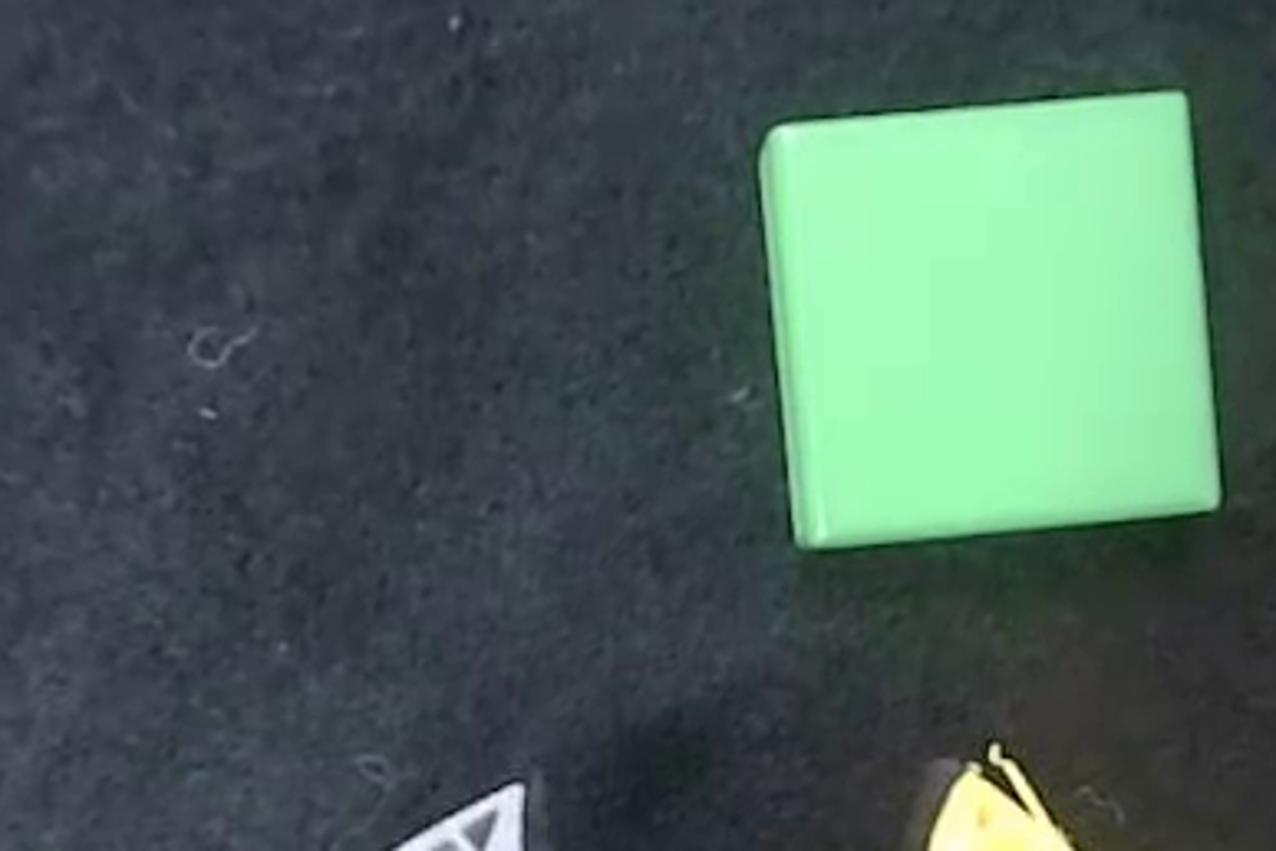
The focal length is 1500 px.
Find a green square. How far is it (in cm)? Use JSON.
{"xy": [984, 311], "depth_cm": 12.4}
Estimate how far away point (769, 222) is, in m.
0.126
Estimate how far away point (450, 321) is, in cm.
13.2
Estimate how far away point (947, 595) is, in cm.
13.5
